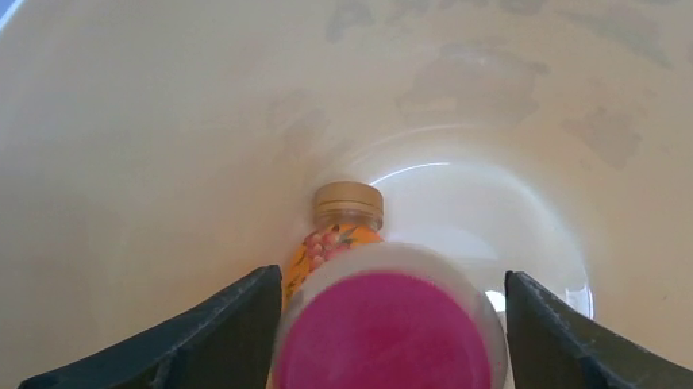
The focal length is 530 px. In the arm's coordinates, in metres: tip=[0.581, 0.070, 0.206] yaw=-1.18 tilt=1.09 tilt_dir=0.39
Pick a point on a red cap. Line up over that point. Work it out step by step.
Red cap: pixel (382, 370)
Spot straight below the gripper: (391, 280)
Gap right in the picture ≈ 0.000 m
Gap up in the picture ≈ -0.022 m
Picture right, in the arm's axes = (cos(yaw), sin(yaw)) = (cos(-1.18), sin(-1.18)) = (0.381, -0.925)
Picture up, in the arm's axes = (-sin(yaw), cos(yaw)) = (0.925, 0.381)
Move = gap right * picture right + gap up * picture up = 0.000 * (0.381, -0.925) + (-0.022) * (0.925, 0.381) = (-0.020, -0.008) m
Goal = tip + move = (0.581, 0.070) + (-0.020, -0.008) = (0.561, 0.062) m
Distance to move = sqrt((-0.020)^2 + (-0.008)^2) = 0.022 m
Lined up already (within 0.02 m)? 0.022 >= 0.02, so no
